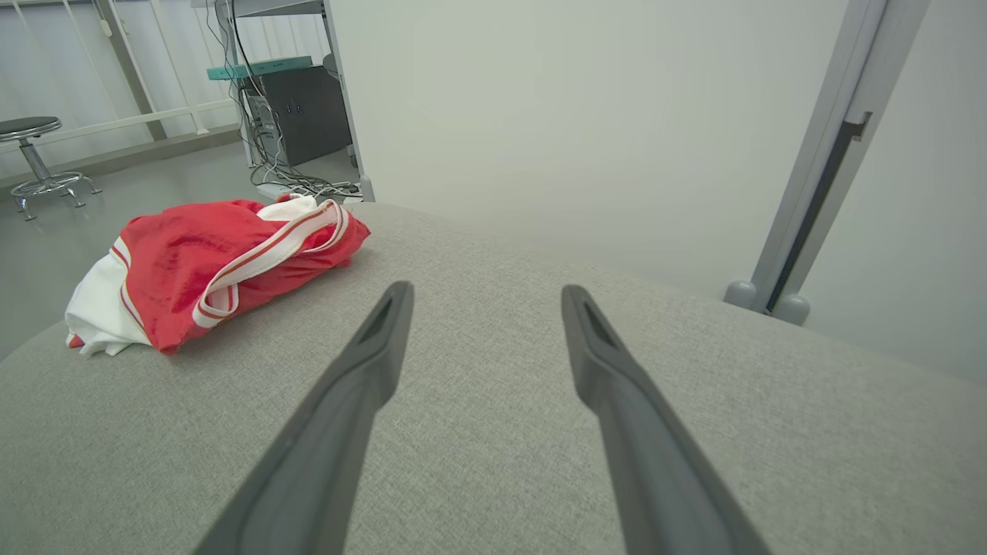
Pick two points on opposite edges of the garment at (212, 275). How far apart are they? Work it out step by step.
Real size ≈ 10.1 cm
Edges: (177, 206), (233, 317)
Apparent size = √((233 - 177)² + (317 - 206)²) = 124 px
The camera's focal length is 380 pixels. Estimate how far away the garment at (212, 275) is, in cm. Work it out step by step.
Depth = focal length · real size / apparent size = 380 · 10.1 / 124 = 31.0 cm
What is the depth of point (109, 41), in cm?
202.1
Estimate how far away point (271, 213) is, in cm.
39.2
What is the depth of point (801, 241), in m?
0.524
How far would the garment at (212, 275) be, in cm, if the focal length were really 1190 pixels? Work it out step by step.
Depth = focal length · real size / apparent size = 1190 · 10.1 / 124 = 96.9 cm
